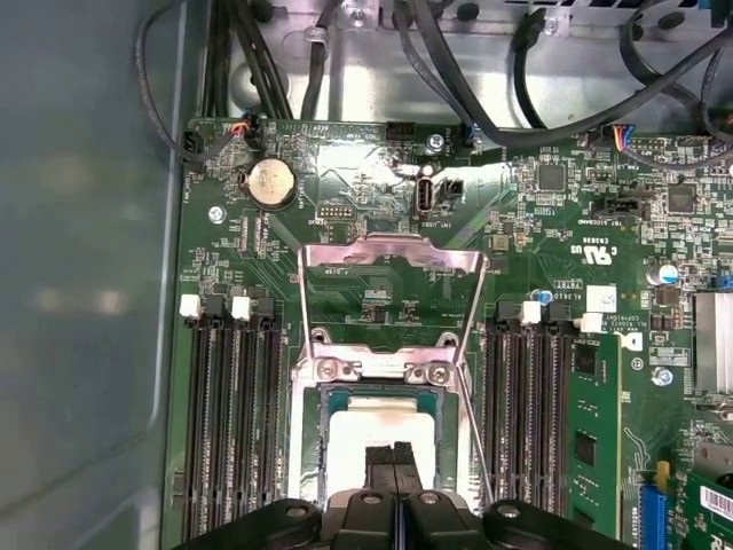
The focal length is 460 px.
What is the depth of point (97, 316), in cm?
14.3
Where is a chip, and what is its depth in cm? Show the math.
Location: (584, 441)
Edge pixels: (584, 462), (585, 434)
Span in the image = √((585 - 584)² + (462 - 434)²) = 28 px
Physical span ≈ 1.0 cm
Depth = focal length × physical span / span in the image = 460 × 1.0 / 28 = 16.4 cm
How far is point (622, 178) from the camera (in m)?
0.200
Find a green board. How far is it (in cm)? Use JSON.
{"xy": [525, 209], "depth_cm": 19.9}
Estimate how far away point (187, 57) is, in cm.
20.2
